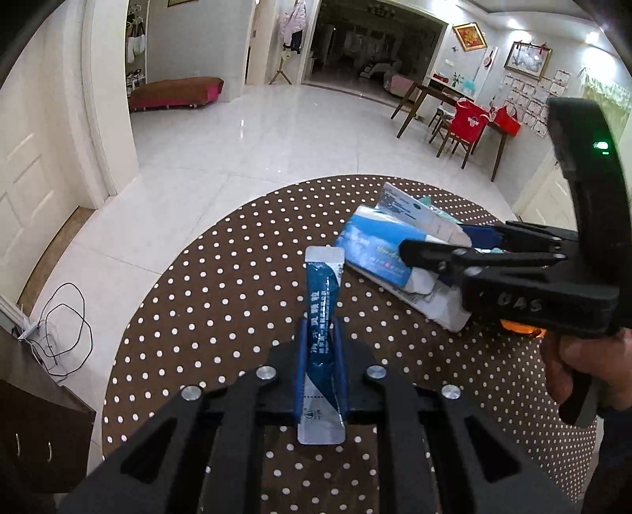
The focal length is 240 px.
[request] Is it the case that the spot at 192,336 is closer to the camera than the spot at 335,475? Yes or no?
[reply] No
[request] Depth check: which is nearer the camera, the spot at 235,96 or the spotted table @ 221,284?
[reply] spotted table @ 221,284
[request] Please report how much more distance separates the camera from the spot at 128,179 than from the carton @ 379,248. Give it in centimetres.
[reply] 100.7
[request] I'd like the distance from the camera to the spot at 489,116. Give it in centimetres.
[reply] 178.5
